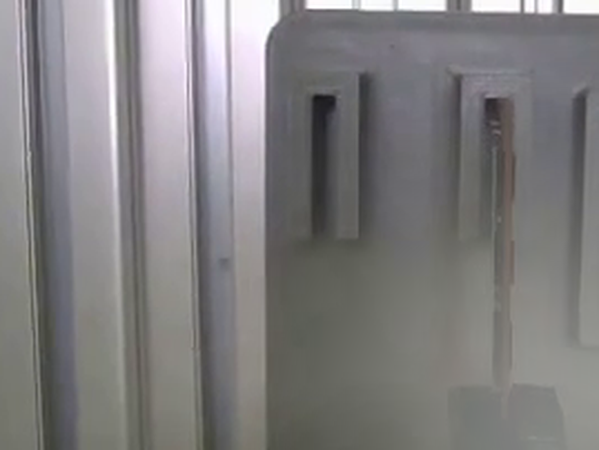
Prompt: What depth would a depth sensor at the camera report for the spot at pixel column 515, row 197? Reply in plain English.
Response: The depth of the spot at pixel column 515, row 197 is 19.9 cm.

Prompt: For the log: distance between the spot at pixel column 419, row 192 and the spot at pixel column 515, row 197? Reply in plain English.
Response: Straight-line distance, the spot at pixel column 419, row 192 to the spot at pixel column 515, row 197: 2.2 cm.

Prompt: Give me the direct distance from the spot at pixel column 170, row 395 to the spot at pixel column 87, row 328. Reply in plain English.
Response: The estimated distance from the spot at pixel column 87, row 328 to the spot at pixel column 170, row 395 is 2.6 cm.

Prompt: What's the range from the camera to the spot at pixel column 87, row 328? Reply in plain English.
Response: From the look of it, the spot at pixel column 87, row 328 is 22.9 cm from the camera.

